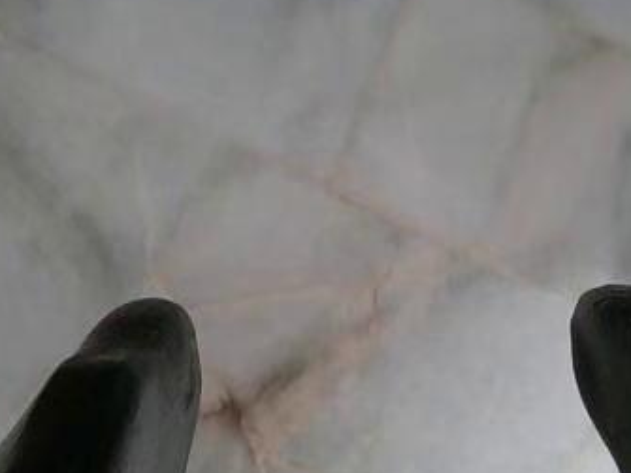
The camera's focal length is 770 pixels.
What is the distance between the camera and the surface at x=579, y=204?
A) 55 inches
B) 110 inches
C) 14 inches
D) 27 inches
Answer: D
How far from the surface at x=351, y=421 is the surface at x=507, y=4?
A) 10 inches
B) 27 inches
C) 17 inches
Answer: C
How far is the surface at x=584, y=151 from where the picture was taken?
A) 49 inches
B) 87 inches
C) 28 inches
D) 154 inches
Answer: C
Which object, the surface at x=458, y=449 or the surface at x=507, y=4, has more distance to the camera?
A) the surface at x=458, y=449
B) the surface at x=507, y=4
Answer: B
Find the distance between the surface at x=351, y=421 and the camera.
A) 18 inches
B) 12 inches
C) 26 inches
Answer: C
